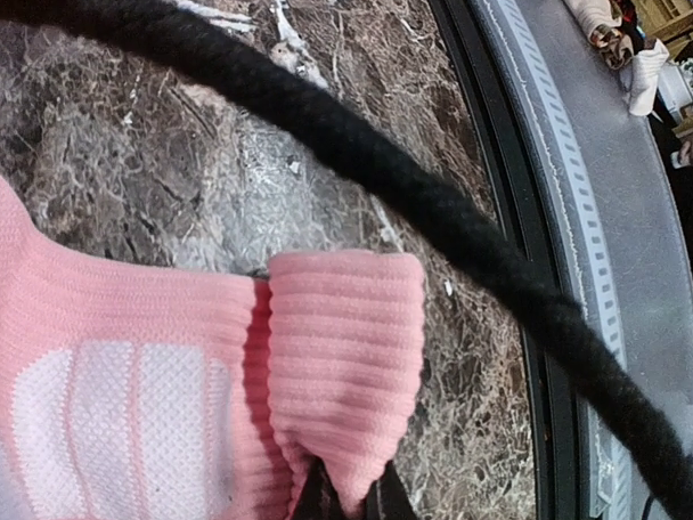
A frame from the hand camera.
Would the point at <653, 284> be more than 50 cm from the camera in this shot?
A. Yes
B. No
B
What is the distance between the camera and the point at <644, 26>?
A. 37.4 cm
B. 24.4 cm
A
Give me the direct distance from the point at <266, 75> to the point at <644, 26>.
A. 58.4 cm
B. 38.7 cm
A
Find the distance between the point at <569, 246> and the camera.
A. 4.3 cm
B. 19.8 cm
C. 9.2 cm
B
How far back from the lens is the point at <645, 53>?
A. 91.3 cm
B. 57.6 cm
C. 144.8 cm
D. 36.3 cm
D
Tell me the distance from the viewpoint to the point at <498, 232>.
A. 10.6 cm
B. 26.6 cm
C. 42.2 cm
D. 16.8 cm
D
